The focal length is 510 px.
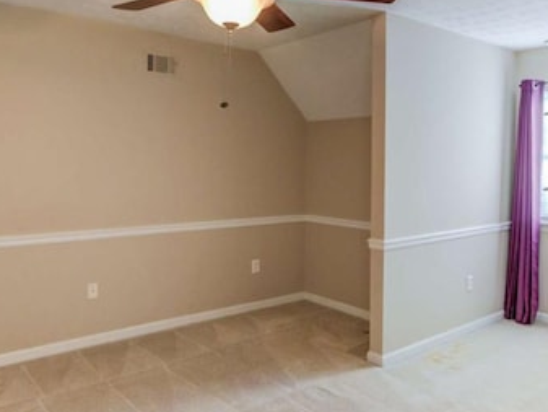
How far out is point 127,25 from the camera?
159 inches

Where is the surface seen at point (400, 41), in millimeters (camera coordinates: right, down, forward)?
(896, -1157, 3442)

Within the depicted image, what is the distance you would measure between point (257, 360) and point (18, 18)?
2.89 meters

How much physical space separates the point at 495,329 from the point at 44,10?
4.28 m

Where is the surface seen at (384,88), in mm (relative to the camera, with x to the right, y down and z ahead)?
(770, -811, 3414)

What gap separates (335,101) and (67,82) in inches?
86.3

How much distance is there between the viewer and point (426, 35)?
3600mm

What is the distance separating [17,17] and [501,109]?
3.87 metres

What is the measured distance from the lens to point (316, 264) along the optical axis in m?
5.15

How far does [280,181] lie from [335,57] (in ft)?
4.64

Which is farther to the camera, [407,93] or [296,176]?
[296,176]

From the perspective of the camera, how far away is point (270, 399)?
3141 mm

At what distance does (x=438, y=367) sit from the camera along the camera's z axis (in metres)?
3.52

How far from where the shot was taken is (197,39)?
4.40 m

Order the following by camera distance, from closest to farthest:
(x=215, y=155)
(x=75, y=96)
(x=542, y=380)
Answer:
(x=542, y=380) → (x=75, y=96) → (x=215, y=155)

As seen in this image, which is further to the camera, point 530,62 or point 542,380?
point 530,62

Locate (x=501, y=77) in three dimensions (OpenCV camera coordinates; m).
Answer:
(2.03, -1.14, 4.28)

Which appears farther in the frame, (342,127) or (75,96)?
(342,127)

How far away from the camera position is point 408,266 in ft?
12.1

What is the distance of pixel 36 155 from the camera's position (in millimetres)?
3824

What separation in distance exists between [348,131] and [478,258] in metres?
1.61

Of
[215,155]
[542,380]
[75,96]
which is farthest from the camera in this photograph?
[215,155]

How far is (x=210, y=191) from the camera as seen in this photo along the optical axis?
464cm
